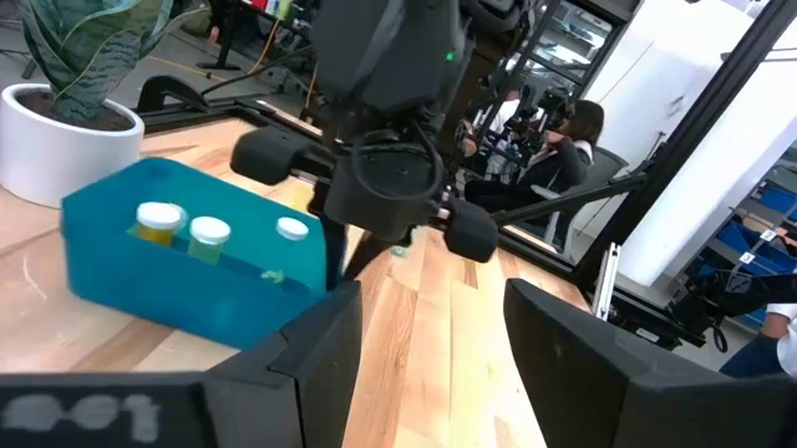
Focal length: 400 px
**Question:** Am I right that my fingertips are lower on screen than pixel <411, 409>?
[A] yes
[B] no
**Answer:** B

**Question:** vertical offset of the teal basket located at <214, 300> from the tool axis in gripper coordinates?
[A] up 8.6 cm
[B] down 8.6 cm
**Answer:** B

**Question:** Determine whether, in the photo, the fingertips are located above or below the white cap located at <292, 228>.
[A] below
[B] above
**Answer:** A

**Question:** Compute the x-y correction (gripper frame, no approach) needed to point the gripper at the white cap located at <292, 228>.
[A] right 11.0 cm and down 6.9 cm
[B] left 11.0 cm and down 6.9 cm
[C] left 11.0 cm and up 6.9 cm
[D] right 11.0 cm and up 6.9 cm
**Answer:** B

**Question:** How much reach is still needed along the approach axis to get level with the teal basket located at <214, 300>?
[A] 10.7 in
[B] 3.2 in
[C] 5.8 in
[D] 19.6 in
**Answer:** C

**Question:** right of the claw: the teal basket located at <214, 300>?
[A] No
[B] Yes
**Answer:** A

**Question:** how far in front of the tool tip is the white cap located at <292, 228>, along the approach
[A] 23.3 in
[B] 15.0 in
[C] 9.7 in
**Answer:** C

